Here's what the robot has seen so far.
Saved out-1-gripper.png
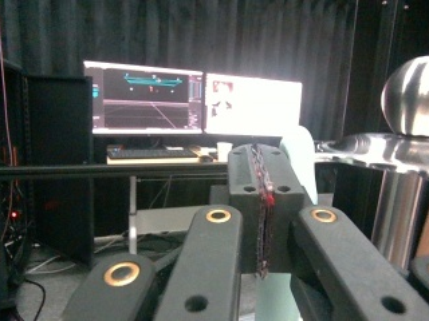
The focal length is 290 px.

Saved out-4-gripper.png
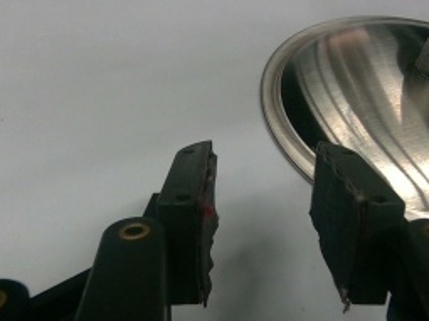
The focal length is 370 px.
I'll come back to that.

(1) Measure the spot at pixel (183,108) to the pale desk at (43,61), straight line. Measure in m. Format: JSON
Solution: {"value_m": 0.08}
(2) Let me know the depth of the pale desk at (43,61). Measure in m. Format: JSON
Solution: {"value_m": 0.19}
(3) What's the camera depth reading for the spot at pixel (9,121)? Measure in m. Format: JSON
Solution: {"value_m": 0.16}
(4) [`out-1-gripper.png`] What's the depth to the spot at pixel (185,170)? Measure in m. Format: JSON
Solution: {"value_m": 1.11}
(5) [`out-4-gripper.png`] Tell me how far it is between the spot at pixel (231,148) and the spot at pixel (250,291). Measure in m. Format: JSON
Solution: {"value_m": 0.06}
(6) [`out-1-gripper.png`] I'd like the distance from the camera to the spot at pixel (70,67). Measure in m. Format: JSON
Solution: {"value_m": 1.77}
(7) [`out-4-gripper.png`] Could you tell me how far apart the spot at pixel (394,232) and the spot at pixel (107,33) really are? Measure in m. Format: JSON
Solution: {"value_m": 0.19}
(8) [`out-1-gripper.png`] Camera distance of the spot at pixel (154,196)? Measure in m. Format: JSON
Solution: {"value_m": 1.96}
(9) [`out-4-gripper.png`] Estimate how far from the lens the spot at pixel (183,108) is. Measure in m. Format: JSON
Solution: {"value_m": 0.17}
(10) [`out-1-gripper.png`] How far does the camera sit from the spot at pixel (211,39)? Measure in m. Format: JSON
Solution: {"value_m": 2.01}
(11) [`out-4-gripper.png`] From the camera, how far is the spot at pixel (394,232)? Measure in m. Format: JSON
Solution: {"value_m": 0.07}
